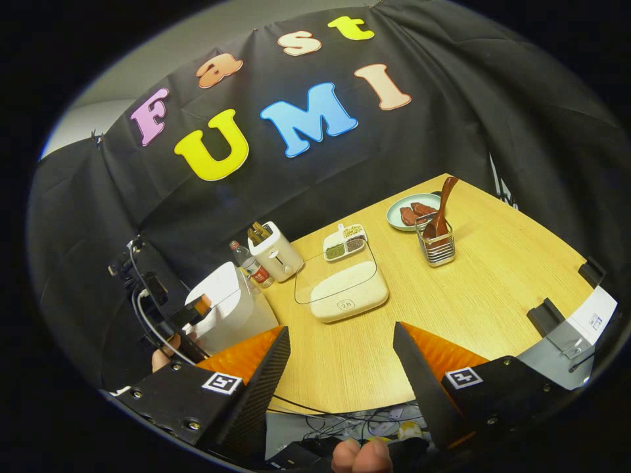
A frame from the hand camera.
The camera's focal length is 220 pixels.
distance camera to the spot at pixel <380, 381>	0.290 metres
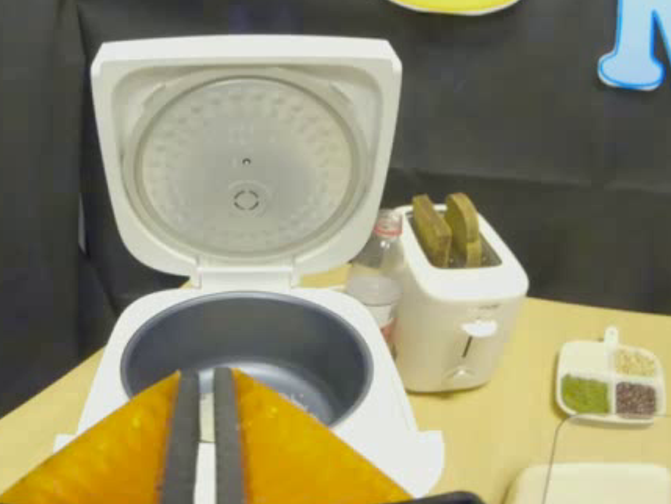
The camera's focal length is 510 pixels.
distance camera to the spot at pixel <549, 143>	0.767 metres
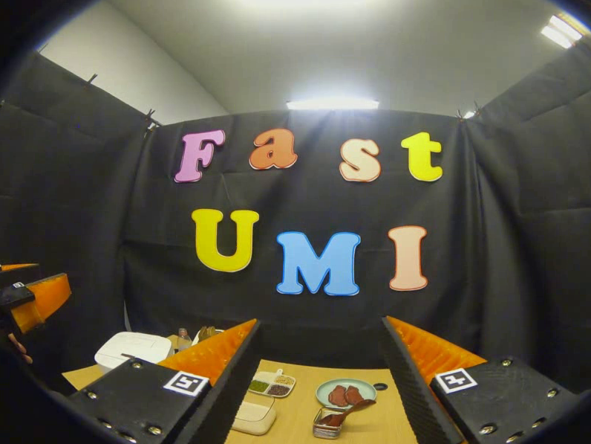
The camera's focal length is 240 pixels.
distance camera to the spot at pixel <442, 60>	1.461 metres
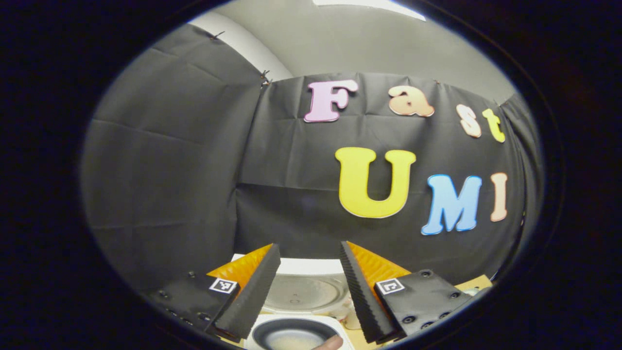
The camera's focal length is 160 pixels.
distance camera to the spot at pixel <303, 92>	0.899 metres
